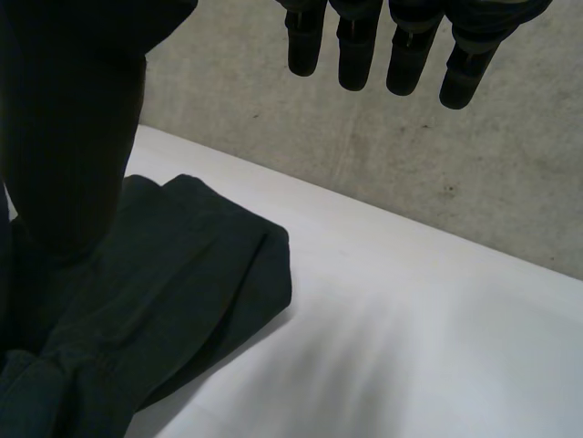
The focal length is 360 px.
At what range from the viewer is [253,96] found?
2.520 ft

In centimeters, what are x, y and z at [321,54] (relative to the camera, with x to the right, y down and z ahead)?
(6.2, -30.5, 67.5)

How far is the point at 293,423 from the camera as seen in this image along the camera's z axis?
0.23 meters

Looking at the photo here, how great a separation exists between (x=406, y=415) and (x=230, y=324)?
5.64 inches

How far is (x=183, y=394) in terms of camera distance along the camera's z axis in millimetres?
240

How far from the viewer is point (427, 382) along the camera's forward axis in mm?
285

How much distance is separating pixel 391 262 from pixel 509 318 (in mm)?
145

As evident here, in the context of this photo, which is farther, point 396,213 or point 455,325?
point 396,213

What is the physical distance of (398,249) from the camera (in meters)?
0.51

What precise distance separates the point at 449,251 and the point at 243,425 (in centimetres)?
43.6

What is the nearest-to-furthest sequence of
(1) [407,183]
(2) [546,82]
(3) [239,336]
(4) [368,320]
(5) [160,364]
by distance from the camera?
1. (5) [160,364]
2. (3) [239,336]
3. (4) [368,320]
4. (2) [546,82]
5. (1) [407,183]

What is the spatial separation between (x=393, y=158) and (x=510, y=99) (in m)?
0.20

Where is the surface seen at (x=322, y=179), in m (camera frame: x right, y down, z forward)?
(0.070, -0.076, 0.743)

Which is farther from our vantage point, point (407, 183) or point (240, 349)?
point (407, 183)

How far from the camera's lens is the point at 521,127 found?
56.0 centimetres

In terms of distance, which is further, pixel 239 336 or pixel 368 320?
pixel 368 320

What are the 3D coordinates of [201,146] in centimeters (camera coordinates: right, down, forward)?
(-20.6, -16.5, 85.5)

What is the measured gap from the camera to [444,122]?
0.61 metres

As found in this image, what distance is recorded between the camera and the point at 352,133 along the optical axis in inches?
27.14

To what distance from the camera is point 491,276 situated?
498mm

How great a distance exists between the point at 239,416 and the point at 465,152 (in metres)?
0.56

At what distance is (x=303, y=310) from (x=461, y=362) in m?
0.15

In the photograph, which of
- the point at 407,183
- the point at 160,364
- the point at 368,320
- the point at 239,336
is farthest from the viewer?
the point at 407,183
